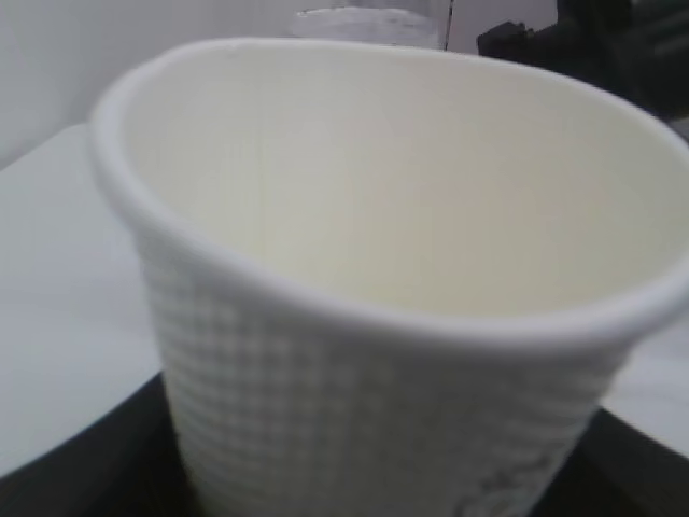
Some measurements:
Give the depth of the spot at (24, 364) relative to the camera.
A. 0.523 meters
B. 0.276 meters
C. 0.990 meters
B

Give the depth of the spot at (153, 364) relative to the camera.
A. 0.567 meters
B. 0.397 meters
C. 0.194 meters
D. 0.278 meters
D

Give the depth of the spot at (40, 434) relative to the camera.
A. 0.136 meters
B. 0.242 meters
B

